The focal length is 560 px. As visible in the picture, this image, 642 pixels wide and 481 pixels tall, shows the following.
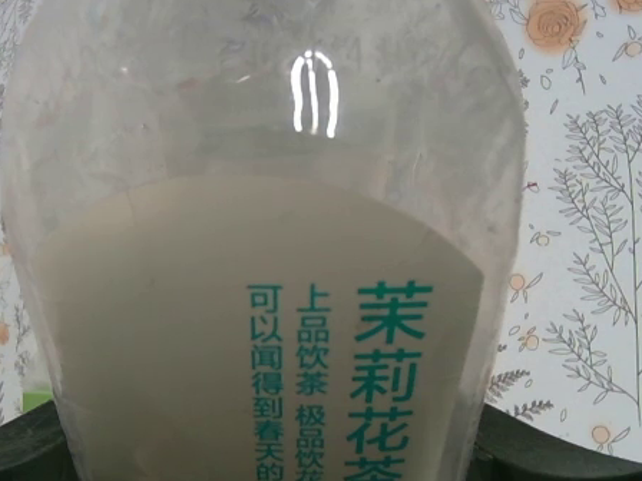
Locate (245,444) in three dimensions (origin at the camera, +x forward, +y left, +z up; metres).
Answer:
(0.063, 0.009, -0.024)

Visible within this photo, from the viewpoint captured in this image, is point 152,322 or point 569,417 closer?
point 152,322

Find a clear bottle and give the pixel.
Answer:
(272, 292)

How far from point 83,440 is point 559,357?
29.0 cm

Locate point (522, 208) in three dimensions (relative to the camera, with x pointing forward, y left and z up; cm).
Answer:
(32.6, -11.2, 1.7)

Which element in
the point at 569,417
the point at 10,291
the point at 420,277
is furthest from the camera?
the point at 10,291

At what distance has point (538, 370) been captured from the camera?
313mm

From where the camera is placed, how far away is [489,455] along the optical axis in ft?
0.241

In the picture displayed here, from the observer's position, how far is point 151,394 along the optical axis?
0.202 feet

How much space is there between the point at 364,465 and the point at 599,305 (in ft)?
0.921

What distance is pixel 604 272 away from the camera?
309 mm

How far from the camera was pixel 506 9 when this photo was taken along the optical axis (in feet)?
1.135

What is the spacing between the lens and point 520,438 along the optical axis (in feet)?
0.273

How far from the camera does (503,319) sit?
0.322 metres

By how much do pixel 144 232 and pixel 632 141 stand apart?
0.320 m

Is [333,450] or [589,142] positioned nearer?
[333,450]

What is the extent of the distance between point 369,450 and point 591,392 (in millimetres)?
280

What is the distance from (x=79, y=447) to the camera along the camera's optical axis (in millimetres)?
72
